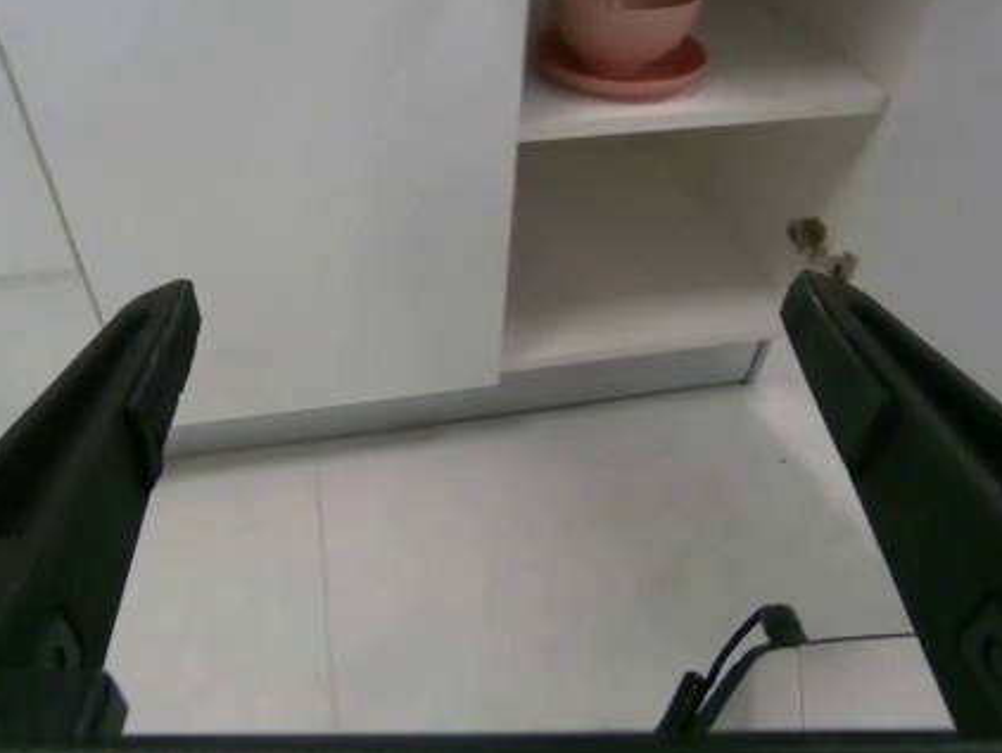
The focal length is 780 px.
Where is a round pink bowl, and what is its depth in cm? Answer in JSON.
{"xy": [616, 39], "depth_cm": 71.8}
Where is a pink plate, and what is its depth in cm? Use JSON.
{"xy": [673, 74], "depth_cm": 73.7}
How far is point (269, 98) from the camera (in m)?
0.61
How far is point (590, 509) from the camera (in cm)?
87.6
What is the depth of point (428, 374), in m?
0.83
